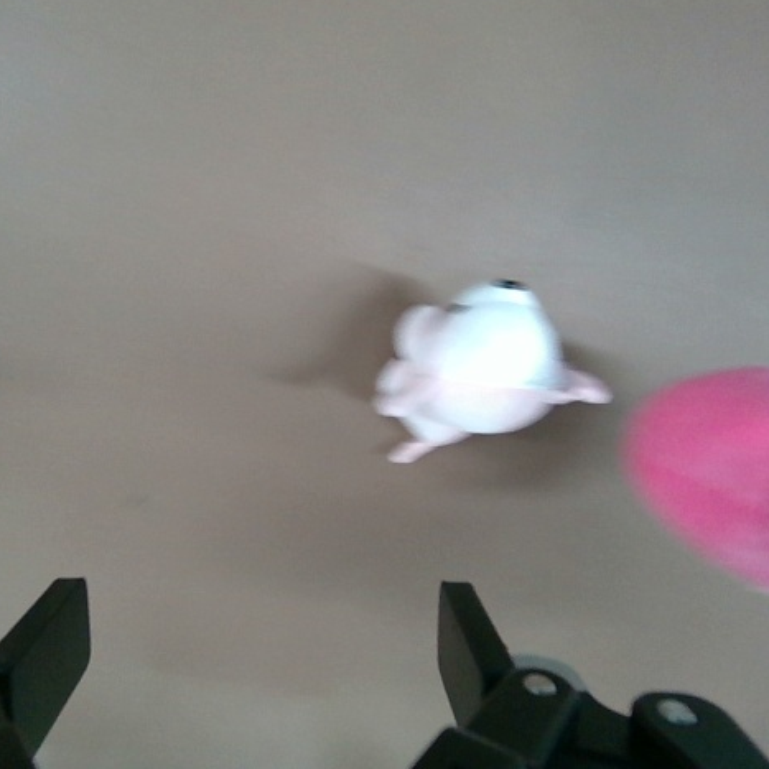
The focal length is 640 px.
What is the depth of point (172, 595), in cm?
60.9
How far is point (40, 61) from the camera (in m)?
0.495
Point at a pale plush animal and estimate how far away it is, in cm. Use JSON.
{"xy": [480, 366], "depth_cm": 42.2}
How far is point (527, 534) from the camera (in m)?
0.637
